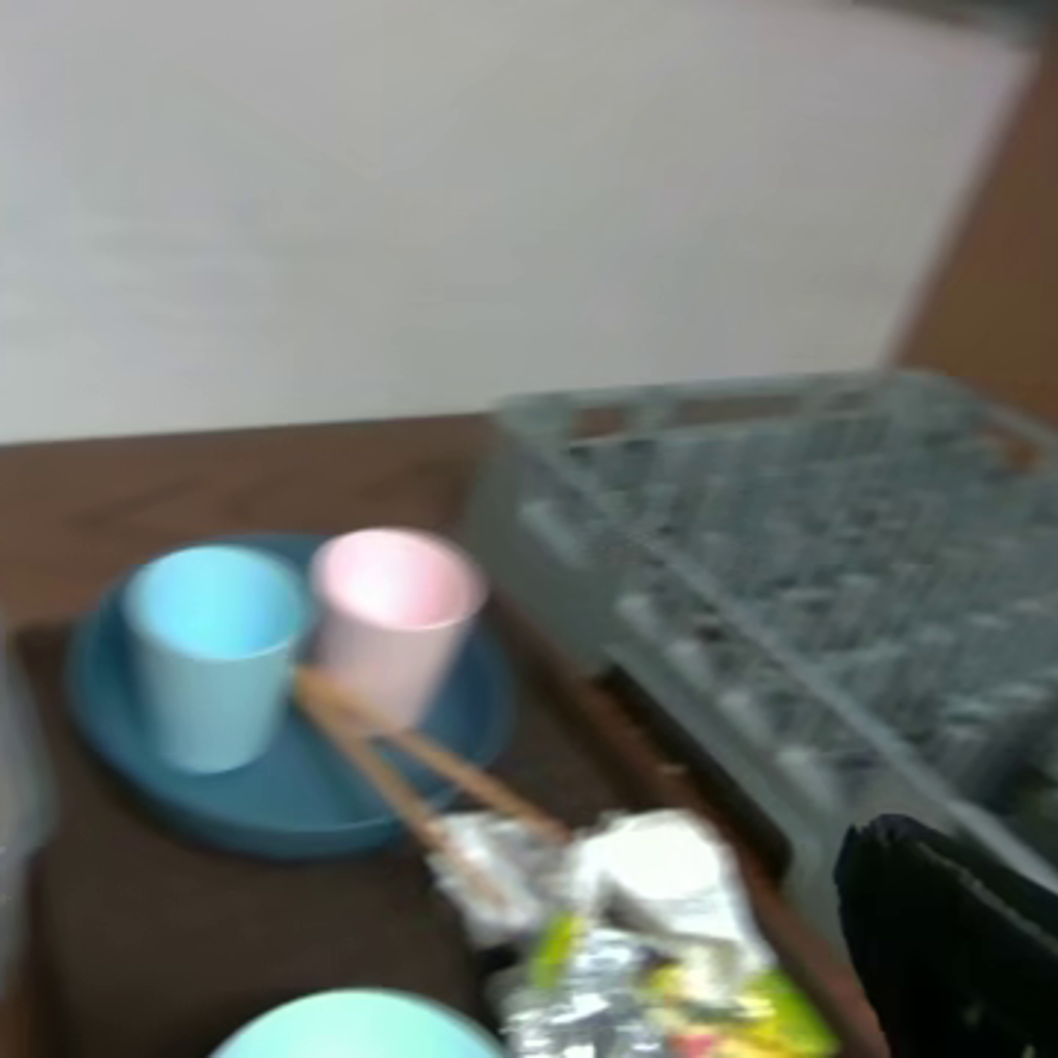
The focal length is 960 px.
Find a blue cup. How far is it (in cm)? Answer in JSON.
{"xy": [216, 603], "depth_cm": 43.8}
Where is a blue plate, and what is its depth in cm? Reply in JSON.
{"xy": [286, 792], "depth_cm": 44.1}
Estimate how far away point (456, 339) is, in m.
0.77
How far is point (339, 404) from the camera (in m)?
0.76
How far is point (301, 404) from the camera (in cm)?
74.4
